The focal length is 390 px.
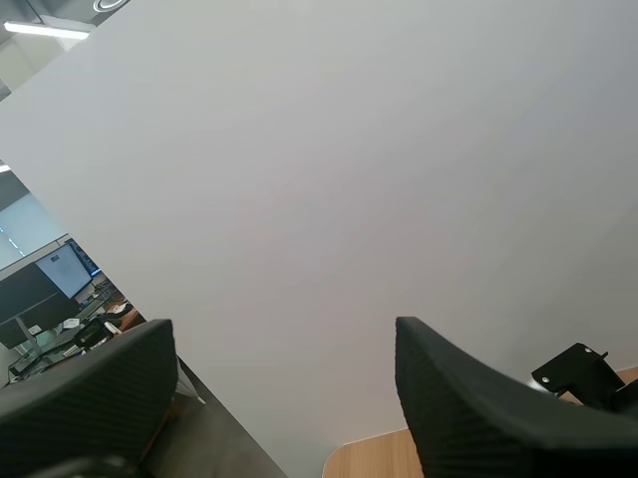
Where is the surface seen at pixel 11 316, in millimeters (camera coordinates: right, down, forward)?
(-1690, 429, 2063)

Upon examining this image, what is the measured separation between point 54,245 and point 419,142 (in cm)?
311.3

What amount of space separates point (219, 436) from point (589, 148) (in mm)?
2324

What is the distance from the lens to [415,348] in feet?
0.31

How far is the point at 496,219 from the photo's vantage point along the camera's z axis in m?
0.53

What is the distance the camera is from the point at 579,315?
1.881ft

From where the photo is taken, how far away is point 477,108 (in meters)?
0.47

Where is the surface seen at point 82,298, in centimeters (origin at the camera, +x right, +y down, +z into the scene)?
(-177.8, 45.1, 280.1)

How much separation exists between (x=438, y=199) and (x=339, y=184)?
0.13 meters

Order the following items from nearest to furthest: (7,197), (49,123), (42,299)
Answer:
(49,123)
(42,299)
(7,197)

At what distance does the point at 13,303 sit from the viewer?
2042 millimetres

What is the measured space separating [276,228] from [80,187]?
294 mm

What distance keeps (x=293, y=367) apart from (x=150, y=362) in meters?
0.61

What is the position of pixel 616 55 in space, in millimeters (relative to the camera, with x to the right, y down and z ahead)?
(325, -204, 431)

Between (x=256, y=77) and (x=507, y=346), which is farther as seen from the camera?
(x=507, y=346)

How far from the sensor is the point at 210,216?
0.56 metres

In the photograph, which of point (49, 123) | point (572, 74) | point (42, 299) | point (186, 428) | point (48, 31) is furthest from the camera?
point (48, 31)

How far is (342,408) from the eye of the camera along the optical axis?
27.78 inches

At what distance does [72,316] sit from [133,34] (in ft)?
7.25

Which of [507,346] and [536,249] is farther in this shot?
[507,346]

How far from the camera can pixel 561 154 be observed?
481mm

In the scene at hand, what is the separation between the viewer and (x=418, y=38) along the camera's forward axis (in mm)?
444

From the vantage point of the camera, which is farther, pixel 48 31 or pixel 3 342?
pixel 48 31
